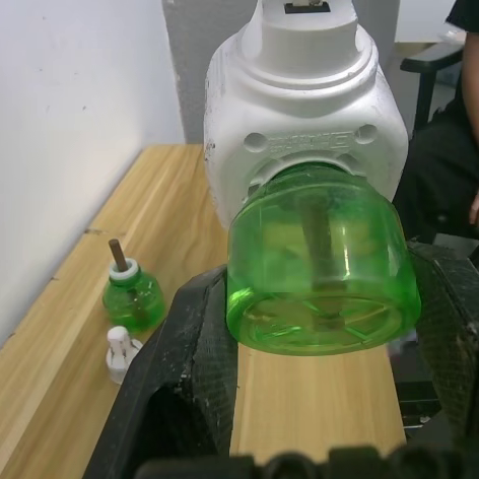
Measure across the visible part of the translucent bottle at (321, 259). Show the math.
Physical size ≈ 3.9 cm
Opposite edges: (229, 259), (409, 259)
Size in the image = 409 − 229 = 180 px
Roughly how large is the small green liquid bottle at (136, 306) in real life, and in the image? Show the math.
Physical size ≈ 4.9 cm
Opposite edges: (121, 271), (146, 330)
Size in the image = √((146 − 121)² + (330 − 271)²) = 64 px
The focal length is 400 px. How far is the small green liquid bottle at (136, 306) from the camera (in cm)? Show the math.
Depth = focal length × physical size ÷ size in the image = 400 × 4.9 ÷ 64 = 30.6 cm
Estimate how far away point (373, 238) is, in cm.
8.3
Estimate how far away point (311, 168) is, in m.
0.096
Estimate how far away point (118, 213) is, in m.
0.426
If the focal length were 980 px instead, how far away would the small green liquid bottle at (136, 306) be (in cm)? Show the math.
Depth = focal length × physical size ÷ size in the image = 980 × 4.9 ÷ 64 = 75.0 cm
